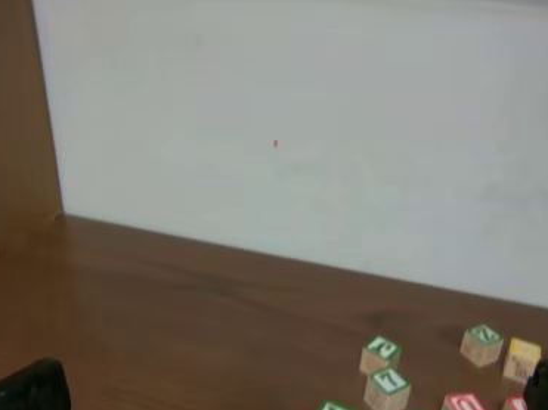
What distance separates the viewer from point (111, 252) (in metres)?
0.685

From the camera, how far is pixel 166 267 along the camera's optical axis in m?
0.655

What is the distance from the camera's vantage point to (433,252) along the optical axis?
63.0cm

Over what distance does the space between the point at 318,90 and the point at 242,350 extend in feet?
1.056

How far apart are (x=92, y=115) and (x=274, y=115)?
277 mm

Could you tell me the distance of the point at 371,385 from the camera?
443 mm

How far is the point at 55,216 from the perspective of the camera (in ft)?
2.540

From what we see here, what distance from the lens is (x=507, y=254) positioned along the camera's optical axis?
600mm

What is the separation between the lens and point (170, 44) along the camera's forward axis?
0.633 meters

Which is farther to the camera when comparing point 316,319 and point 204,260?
point 204,260

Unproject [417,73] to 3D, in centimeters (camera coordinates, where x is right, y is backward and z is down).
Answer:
(16.7, -55.4, -15.3)

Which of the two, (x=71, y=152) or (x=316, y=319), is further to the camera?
(x=71, y=152)

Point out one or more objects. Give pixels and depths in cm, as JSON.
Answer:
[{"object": "white wall", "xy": [409, 145], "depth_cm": 58.6}]

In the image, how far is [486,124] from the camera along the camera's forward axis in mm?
551

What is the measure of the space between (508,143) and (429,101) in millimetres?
106

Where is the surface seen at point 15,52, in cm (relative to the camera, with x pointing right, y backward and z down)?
(-34.4, -65.6, -20.3)

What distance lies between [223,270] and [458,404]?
344 mm

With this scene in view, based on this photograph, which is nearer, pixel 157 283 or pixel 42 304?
pixel 42 304
